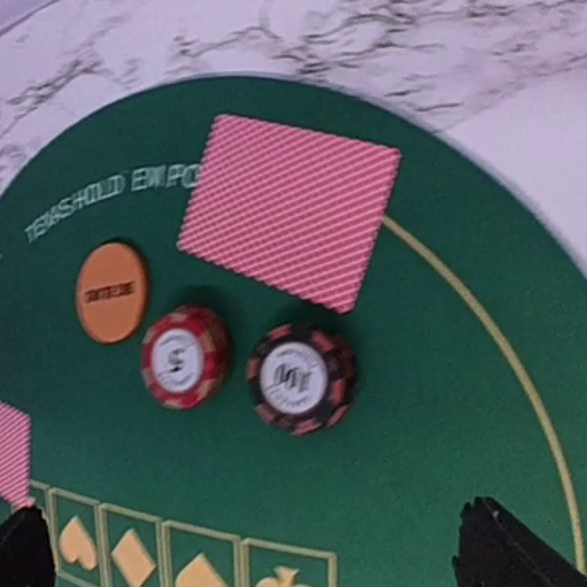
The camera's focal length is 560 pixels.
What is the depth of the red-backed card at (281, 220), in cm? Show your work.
Actual span: about 6.4 cm
Opposite edges: (263, 281), (310, 130)
Span in pixels = sqrt((310 - 263)^2 + (281 - 130)^2) = 158 px
Distance = focal length * actual span / span in pixels = 560 * 6.4 / 158 = 22.7 cm
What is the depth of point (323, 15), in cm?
22.3
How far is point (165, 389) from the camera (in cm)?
23.0
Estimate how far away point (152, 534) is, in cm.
24.4
